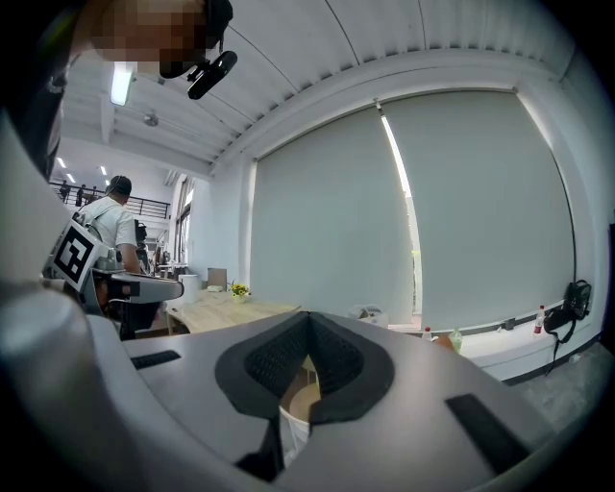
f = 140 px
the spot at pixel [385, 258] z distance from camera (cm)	103
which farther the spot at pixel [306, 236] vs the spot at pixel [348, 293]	spot at pixel [306, 236]
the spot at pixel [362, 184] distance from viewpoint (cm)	114
